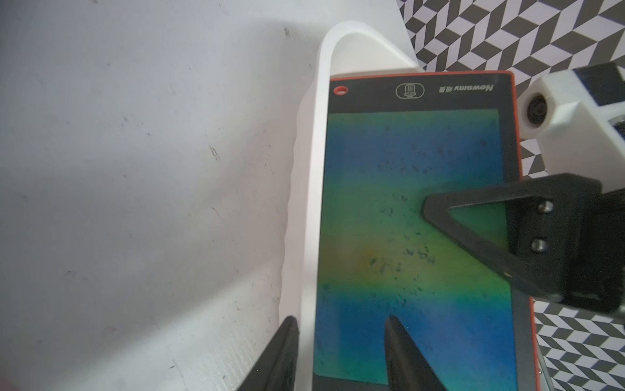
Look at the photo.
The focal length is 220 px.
From the viewpoint of this photo, the tablet is 5.9 inches away.
Laterally, the tablet lies away from the gripper tips by 2.6 inches right.
Seen from the hand camera, aiming at the tablet calls for a shift up.
